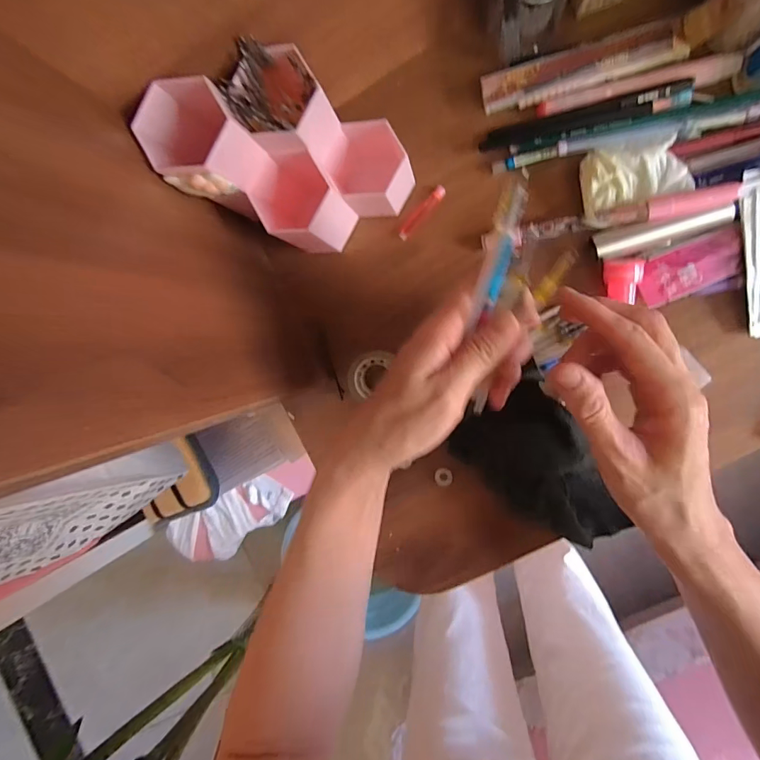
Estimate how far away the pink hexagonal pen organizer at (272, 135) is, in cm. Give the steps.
Edge pixels: (150, 83), (404, 207)
True size ≈ 20.9 cm
Size in pixels = sqrt((404 - 150)^2 + (207 - 83)^2) = 283 px
Focal length ≈ 420 px
Distance = focal length * true size / size in pixels = 420 * 20.9 / 283 = 31.0 cm
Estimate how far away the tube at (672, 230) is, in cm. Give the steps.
Edge pixels: (594, 248), (735, 218)
True size ≈ 10.4 cm
Size in pixels = sqrt((735 - 594)^2 + (248 - 218)^2) = 144 px
Distance = focal length * true size / size in pixels = 420 * 10.4 / 144 = 30.3 cm
